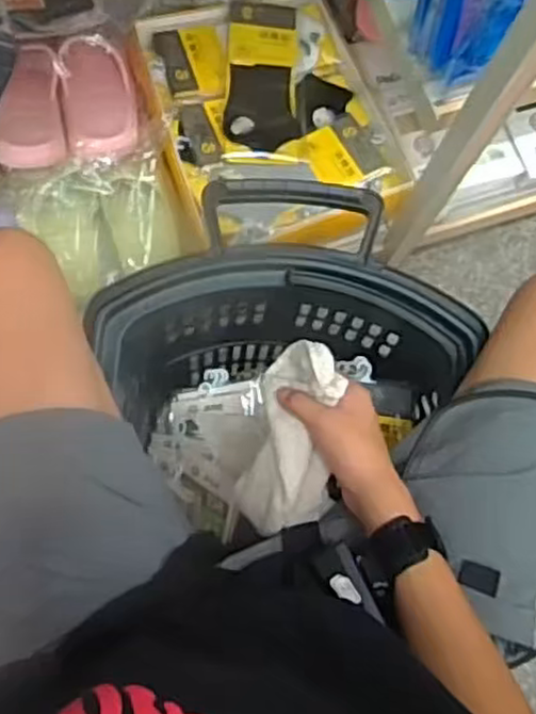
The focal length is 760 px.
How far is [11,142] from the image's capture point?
0.907m

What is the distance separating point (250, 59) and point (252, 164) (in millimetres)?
153

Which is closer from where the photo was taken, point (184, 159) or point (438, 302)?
point (438, 302)

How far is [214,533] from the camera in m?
0.762

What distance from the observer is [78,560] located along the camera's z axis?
0.566 metres

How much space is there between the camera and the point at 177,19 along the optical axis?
100.5 centimetres

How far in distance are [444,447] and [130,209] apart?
1.717 ft

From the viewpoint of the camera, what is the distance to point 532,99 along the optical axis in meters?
1.024

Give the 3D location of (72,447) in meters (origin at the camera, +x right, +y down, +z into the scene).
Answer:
(-0.149, 0.069, 0.574)

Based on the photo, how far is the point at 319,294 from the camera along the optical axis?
754 millimetres

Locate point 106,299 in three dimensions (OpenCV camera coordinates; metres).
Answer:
(-0.150, -0.053, 0.697)

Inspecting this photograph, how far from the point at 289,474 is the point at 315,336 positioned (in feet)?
0.825

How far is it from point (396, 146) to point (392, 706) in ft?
2.439

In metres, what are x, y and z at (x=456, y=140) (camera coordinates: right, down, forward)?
(0.183, -0.211, 0.748)

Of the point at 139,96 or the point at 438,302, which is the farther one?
the point at 139,96

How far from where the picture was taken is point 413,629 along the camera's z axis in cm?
53.3

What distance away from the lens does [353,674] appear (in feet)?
1.436

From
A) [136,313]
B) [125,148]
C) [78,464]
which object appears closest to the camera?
[78,464]

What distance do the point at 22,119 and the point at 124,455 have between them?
547 mm

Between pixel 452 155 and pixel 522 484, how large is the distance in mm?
340

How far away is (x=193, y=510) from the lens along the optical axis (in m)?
0.781

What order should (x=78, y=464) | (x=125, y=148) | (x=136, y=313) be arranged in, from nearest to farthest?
(x=78, y=464)
(x=136, y=313)
(x=125, y=148)
